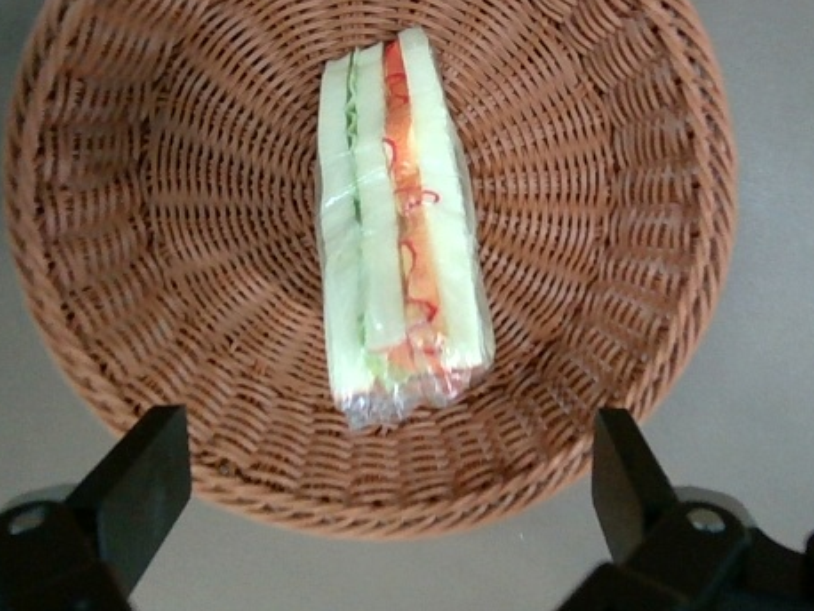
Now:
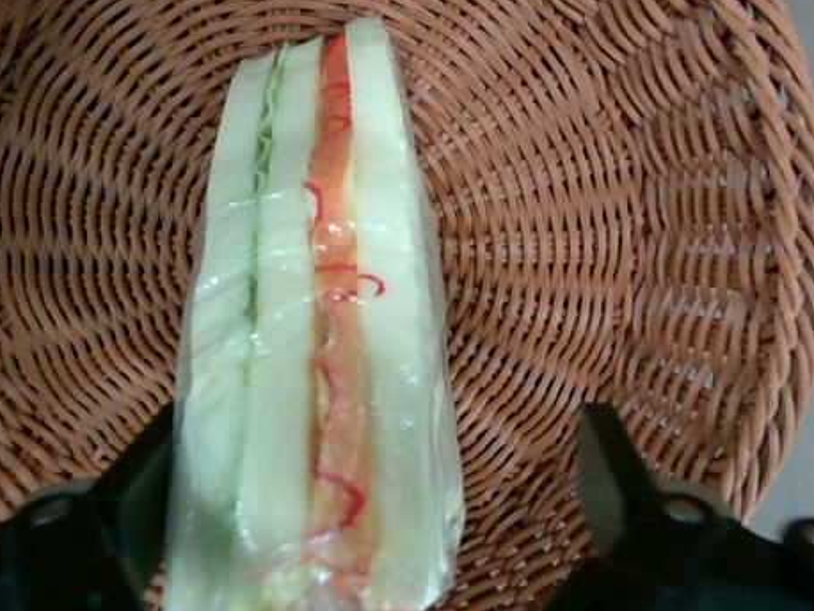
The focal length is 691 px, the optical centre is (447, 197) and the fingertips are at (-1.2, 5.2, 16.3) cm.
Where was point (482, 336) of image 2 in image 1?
[502, 247]
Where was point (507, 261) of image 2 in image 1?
[517, 193]
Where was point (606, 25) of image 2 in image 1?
[578, 23]
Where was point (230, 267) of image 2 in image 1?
[342, 191]
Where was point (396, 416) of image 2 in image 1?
[453, 268]
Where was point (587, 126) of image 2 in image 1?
[569, 95]
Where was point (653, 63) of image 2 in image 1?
[611, 48]
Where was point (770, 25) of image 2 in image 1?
[685, 21]
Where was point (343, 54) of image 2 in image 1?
[399, 54]
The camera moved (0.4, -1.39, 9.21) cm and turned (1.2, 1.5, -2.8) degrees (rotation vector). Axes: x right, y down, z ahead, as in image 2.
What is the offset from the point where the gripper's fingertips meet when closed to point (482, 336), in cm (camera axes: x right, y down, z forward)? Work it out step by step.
Match in image 1: (502, 247)
Lens distortion: small
Corrected for the turn = (502, 247) rotated by (-1.2, -1.5, 2.8) degrees = (481, 264)
Shift in y = 264 - 336 = -72 px
Pixels from centre = 264 - 197 = 67 px
Depth = (focal length × move down - pixels from centre × move ahead) / shift = (691 × (-1.39) - 67 × 9.21) / (-72) = (-960.49 - 617.07) / (-72) = -1577.56 / (-72) = 21.9 cm
Right of the camera = (x - centre x) × depth / focal length = (482 - 447) × 21.9 / 691 = 1.1 cm
Down from the camera = (y - centre y) × depth / focal length = (336 - 197) × 21.9 / 691 = 4.4 cm
Offset = (right, down, depth) - fingertips = (1.1, 4.4, 21.9) - (-1.2, 5.2, 16.3) = (2.3, -0.8, 5.6) cm
Would closing now pinch that exact spot? no
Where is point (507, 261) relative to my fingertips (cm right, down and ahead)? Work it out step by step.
Match in image 1: (517, 193)
Lens distortion: small
Corrected for the turn = (517, 193) rotated by (-1.2, -1.5, 2.8) degrees = (499, 210)
Shift in y = 210 - 261 = -51 px
Pixels from centre = 210 - 197 = 13 px
Depth = (focal length × move down - pixels from centre × move ahead) / shift = (691 × (-1.39) - 13 × 9.21) / (-51) = (-960.49 - 119.73) / (-51) = -1080.22 / (-51) = 21.2 cm
Right of the camera = (x - centre x) × depth / focal length = (507 - 447) × 21.2 / 691 = 1.8 cm
Down from the camera = (y - centre y) × depth / focal length = (261 - 197) × 21.2 / 691 = 2.0 cm
Offset = (right, down, depth) - fingertips = (1.8, 2.0, 21.2) - (-1.2, 5.2, 16.3) = (3.0, -3.2, 4.9) cm
Would closing now pinch that exact spot? no
